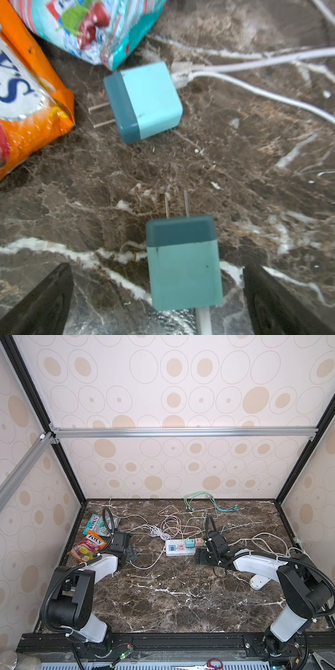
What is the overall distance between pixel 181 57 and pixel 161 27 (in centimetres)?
3.4

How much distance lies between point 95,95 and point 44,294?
0.418 ft

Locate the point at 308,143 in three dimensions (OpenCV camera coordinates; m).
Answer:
(0.110, -0.017, 0.153)

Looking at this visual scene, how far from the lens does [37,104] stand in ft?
0.382

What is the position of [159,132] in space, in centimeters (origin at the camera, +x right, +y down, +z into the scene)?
(-0.6, -2.5, 13.9)

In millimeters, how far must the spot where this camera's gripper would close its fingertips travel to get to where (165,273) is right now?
11

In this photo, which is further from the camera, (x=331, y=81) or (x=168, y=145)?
(x=331, y=81)

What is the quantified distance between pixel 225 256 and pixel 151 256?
0.187 feet

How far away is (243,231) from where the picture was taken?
0.136m

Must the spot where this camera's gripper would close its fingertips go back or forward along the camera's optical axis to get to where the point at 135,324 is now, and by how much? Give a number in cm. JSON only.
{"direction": "forward", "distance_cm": 2.6}

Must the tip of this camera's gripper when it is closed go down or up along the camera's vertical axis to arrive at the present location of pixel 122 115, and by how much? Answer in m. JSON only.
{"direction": "up", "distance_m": 0.082}

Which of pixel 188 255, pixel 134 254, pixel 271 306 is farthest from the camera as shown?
pixel 134 254

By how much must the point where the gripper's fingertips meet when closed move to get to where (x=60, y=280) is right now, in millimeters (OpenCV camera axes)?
(-41, -4, -14)

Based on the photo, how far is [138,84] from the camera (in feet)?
0.402

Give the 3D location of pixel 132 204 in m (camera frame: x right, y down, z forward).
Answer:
(-0.026, 0.025, 0.134)

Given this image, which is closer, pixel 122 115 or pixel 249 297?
pixel 249 297

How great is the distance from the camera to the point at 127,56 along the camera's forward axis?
147 millimetres

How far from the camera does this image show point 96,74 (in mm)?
151

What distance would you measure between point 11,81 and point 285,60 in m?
0.210

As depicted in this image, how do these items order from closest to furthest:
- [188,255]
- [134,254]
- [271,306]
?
1. [271,306]
2. [188,255]
3. [134,254]

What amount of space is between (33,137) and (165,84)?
9.3 centimetres

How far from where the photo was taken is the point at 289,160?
0.149m

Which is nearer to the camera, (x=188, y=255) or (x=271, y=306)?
(x=271, y=306)

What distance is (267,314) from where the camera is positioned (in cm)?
7.9

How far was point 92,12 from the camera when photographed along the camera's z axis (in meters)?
0.129
